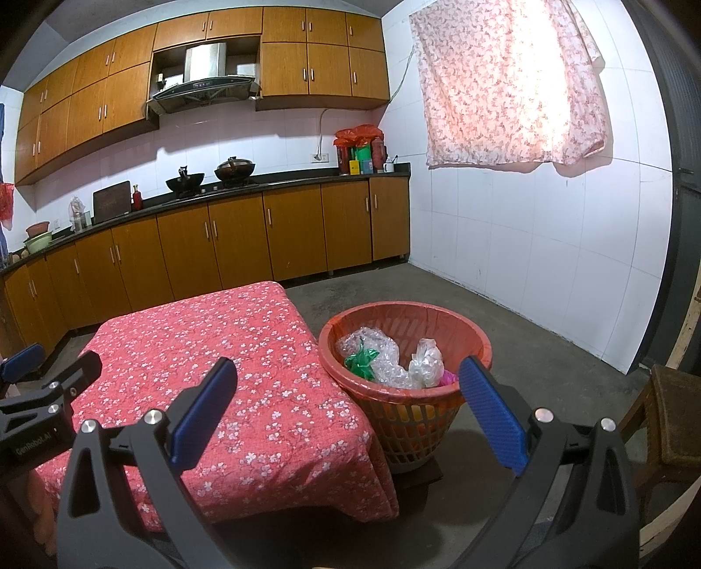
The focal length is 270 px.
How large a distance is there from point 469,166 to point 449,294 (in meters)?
0.85

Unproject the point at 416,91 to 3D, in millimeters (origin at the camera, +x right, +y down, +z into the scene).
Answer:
(517, -1490, 1624)

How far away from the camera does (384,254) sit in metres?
2.19

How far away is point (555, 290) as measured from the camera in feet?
3.58

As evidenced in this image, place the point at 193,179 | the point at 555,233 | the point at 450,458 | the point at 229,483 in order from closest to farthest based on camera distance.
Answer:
the point at 229,483, the point at 450,458, the point at 555,233, the point at 193,179

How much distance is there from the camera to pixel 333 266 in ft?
6.73

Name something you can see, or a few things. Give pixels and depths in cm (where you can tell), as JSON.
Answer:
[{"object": "green wrapper", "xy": [362, 361], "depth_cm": 40.1}, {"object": "wooden stool", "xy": [670, 420]}, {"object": "red plastic basket", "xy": [478, 342], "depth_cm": 41.7}, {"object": "red flowered tablecloth", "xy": [210, 350], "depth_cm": 41.2}]

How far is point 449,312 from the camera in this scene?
1.640 feet

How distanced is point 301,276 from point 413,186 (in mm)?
1132

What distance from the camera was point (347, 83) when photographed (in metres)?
1.75

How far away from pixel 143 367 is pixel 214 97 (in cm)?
215.5

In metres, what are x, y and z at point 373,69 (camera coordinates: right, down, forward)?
(0.213, -1.878, 1.776)

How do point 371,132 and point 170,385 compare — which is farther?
point 371,132

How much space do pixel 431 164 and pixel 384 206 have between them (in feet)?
1.66

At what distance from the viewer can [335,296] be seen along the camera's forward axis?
1779 mm

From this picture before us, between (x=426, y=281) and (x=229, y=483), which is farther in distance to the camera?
(x=426, y=281)

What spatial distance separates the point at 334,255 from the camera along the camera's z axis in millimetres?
2023

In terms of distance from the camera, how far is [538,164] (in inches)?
39.58
